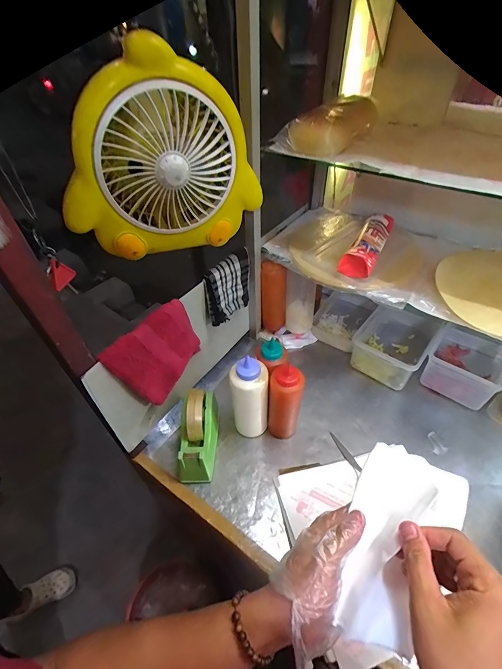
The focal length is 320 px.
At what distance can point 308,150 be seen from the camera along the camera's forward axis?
1.675 ft

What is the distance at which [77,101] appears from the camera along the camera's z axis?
1.094 ft

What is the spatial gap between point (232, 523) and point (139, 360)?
1.055ft

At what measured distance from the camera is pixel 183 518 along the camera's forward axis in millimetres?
1454

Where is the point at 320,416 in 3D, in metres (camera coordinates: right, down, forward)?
(0.148, 0.174, 0.682)

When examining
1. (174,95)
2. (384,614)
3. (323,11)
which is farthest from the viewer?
(323,11)

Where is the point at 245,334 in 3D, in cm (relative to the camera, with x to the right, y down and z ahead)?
(-1.5, 0.1, 83.0)

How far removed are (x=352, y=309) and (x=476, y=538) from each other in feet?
1.816

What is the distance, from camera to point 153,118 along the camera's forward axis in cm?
37.1

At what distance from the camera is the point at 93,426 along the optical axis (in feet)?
6.397

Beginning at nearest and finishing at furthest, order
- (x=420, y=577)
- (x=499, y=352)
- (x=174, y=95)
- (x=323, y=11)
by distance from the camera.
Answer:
(x=420, y=577) < (x=174, y=95) < (x=323, y=11) < (x=499, y=352)

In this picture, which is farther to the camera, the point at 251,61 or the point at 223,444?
the point at 223,444

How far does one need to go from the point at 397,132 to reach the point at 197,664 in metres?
0.810

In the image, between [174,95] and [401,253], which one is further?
[401,253]

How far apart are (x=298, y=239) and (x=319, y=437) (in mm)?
433

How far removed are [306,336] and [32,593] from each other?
4.754ft

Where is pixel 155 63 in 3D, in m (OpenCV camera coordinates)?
(-0.104, -0.295, 0.347)

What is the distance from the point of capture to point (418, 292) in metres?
0.579

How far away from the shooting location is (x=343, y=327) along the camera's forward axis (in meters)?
0.861

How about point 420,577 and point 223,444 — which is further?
point 223,444

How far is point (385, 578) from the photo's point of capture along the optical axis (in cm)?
32.3

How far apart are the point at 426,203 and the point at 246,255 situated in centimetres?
39.7

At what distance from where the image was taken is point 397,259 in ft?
2.096
